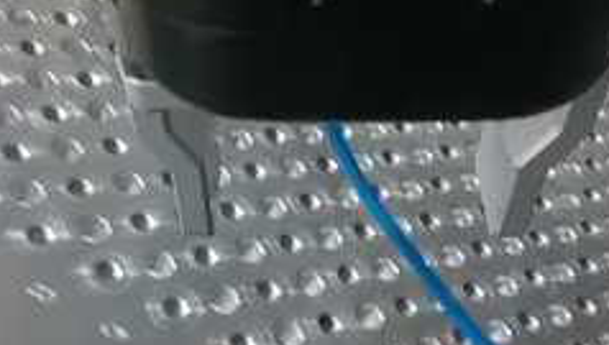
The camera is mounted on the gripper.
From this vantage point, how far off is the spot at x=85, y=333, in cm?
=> about 19.0 cm
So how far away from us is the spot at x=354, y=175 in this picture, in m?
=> about 0.256 m
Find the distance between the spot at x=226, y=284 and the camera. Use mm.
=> about 215 mm
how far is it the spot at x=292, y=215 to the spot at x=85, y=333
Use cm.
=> about 7.7 cm
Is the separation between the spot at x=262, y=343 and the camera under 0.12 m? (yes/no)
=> no
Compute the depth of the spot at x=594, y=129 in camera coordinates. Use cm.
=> about 34.5 cm
